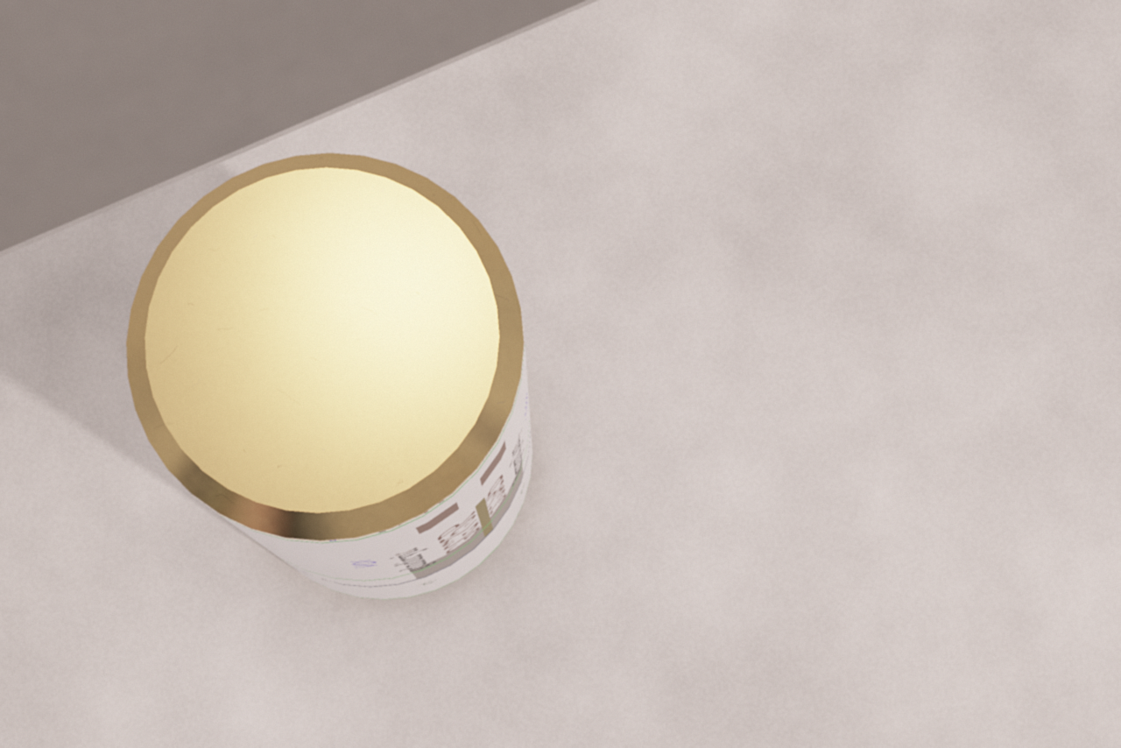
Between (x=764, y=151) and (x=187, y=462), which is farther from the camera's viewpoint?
(x=764, y=151)

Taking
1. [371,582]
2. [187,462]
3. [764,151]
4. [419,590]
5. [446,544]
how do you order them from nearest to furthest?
[187,462]
[446,544]
[371,582]
[419,590]
[764,151]

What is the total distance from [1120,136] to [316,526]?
237 mm

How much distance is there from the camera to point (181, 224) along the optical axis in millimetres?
302

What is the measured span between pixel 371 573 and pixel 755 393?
11.3 cm

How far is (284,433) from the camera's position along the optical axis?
0.29 m

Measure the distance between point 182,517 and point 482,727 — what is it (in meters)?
0.08

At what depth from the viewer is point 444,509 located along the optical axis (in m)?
0.30

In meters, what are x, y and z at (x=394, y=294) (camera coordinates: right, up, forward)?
(-0.027, 0.013, 0.298)

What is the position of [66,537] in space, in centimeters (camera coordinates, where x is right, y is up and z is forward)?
(-11.3, -3.7, 41.1)

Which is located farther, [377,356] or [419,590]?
[419,590]

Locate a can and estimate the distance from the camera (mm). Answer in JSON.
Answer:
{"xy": [339, 371], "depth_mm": 295}

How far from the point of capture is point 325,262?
0.30 metres

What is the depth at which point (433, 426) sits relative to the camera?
0.29 metres

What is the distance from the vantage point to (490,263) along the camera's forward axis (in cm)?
30.0

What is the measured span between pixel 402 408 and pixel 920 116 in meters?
0.19

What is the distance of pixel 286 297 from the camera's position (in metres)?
0.30

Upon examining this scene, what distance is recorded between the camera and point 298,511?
0.29 metres
